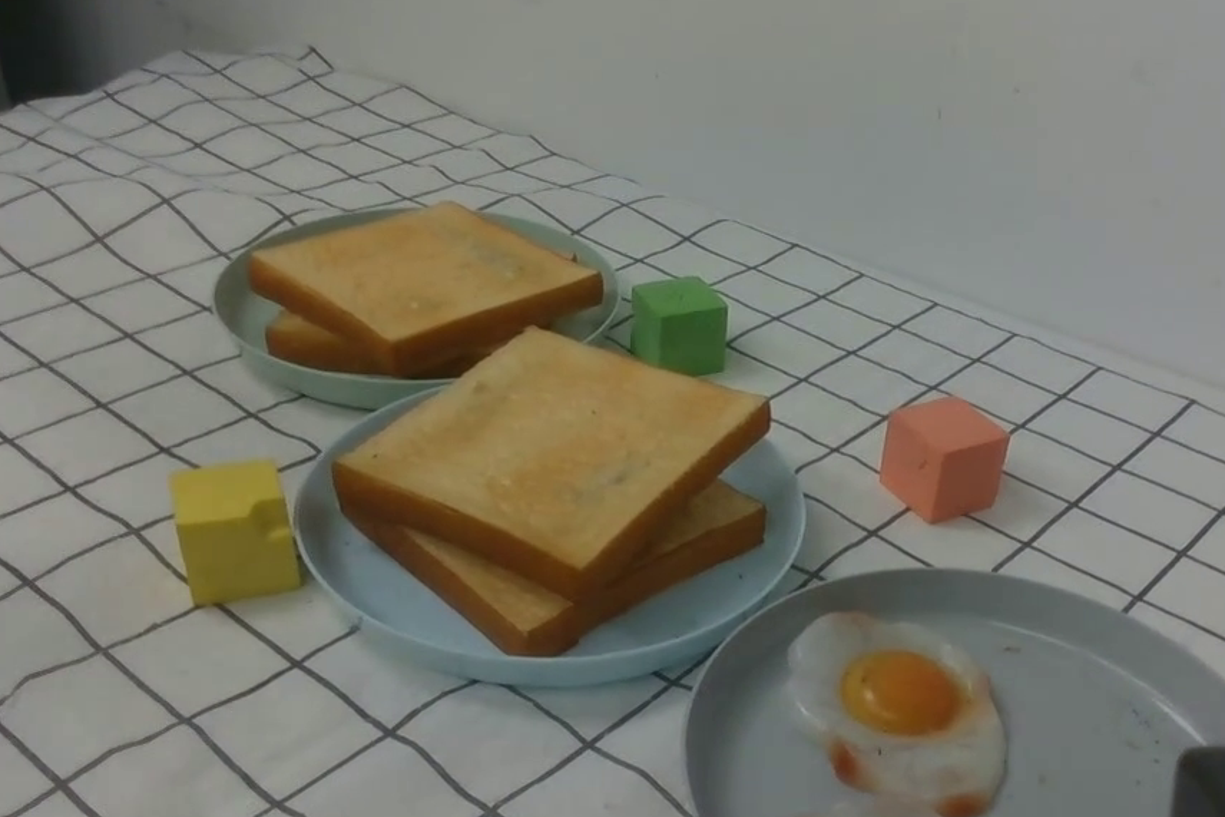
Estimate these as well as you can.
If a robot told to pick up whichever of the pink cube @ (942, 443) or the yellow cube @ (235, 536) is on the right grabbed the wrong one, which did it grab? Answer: the yellow cube
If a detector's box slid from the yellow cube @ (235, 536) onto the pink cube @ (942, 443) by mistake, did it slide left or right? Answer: right
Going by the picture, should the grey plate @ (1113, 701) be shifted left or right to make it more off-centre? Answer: right
